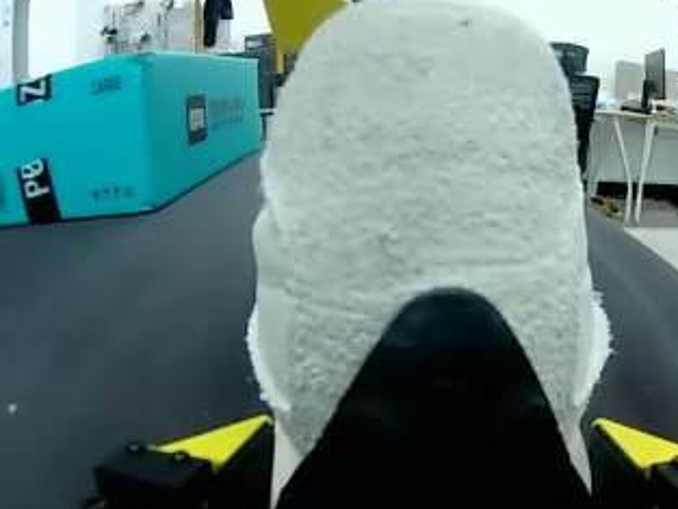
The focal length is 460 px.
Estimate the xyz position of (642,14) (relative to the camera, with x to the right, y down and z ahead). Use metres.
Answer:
(2.198, -1.899, 2.557)

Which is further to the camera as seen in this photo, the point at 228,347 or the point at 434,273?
the point at 228,347

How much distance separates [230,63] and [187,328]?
0.506 m

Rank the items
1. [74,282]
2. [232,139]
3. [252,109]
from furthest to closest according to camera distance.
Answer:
[252,109]
[232,139]
[74,282]

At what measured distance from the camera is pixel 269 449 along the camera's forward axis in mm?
100

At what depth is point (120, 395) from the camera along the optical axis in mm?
164

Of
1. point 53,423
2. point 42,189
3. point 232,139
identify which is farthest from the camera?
point 232,139

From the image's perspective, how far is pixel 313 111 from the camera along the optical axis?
0.208ft

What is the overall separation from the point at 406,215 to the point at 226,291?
8.07 inches

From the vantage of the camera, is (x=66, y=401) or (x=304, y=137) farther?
(x=66, y=401)

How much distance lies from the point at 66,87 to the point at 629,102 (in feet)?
11.527

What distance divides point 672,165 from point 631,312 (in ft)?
12.367

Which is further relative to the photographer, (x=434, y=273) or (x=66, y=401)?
(x=66, y=401)

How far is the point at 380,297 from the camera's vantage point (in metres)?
0.062

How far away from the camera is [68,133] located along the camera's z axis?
39.9cm

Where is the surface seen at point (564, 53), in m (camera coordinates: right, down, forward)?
(1.121, -1.071, 1.999)

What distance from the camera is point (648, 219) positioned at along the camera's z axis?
260.9 cm

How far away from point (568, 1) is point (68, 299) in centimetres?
352.1

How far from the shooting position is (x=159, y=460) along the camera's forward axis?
2.92 inches

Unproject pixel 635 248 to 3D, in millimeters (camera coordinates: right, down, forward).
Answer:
(205, -6, 270)

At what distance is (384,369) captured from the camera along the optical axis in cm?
6.3

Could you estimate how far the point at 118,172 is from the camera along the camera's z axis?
16.21 inches

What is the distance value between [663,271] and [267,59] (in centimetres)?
286.6
